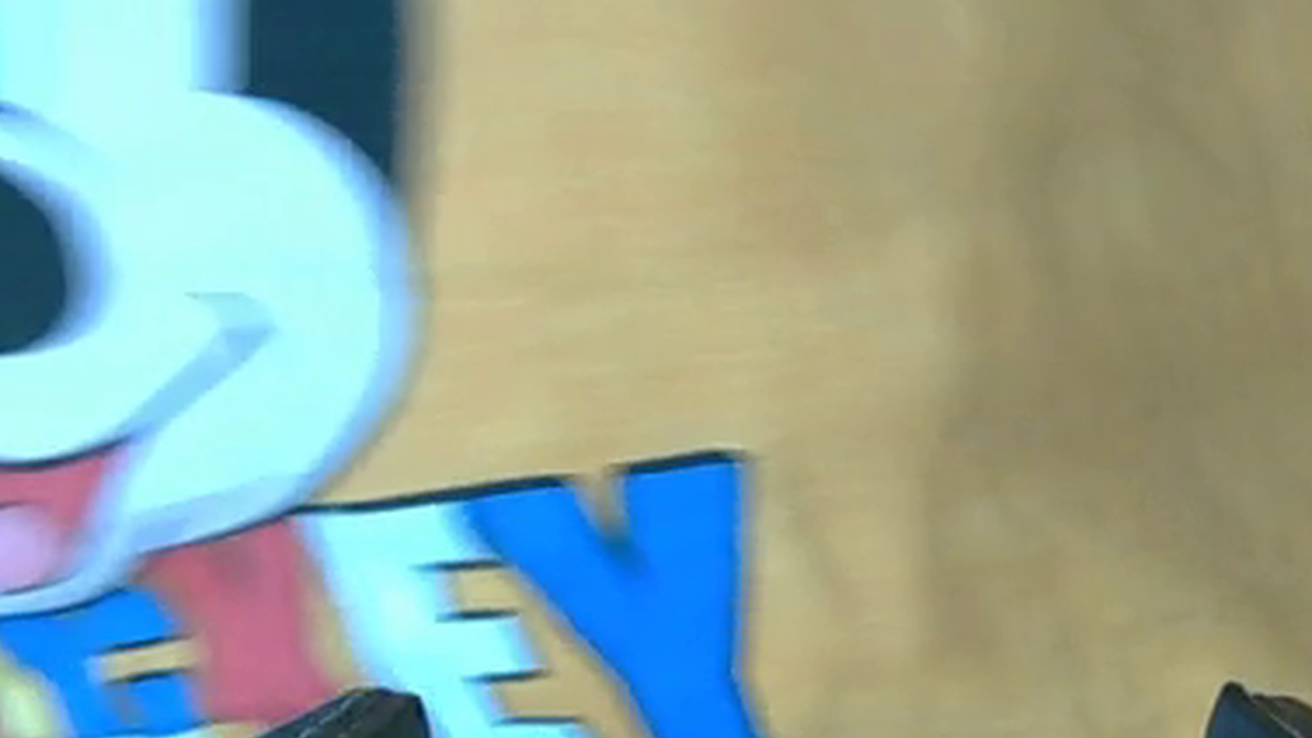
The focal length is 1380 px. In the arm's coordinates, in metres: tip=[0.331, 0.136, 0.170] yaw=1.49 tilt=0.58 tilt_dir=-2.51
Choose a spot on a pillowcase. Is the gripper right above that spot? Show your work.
Pillowcase: pixel (1178, 217)
Spot straight below the gripper: (1107, 309)
Offset right in the picture ~ 0.011 m
Offset up in the picture ~ 0.020 m
Picture right, in the arm's axes = (cos(yaw), sin(yaw)) = (cos(1.49), sin(1.49)) = (0.081, 0.997)
Picture up, in the arm's axes = (-sin(yaw), cos(yaw)) = (-0.997, 0.081)
Move = offset right * picture right + offset up * picture up = 0.011 * (0.081, 0.997) + 0.020 * (-0.997, 0.081) = (-0.019, 0.013) m
Goal = tip + move = (0.331, 0.136) + (-0.019, 0.013) = (0.312, 0.149) m
Length of the move = sqrt((-0.019)**2 + 0.013**2) = 0.023 m
Lined up (within 0.02 m)? 0.023 >= 0.02, so no
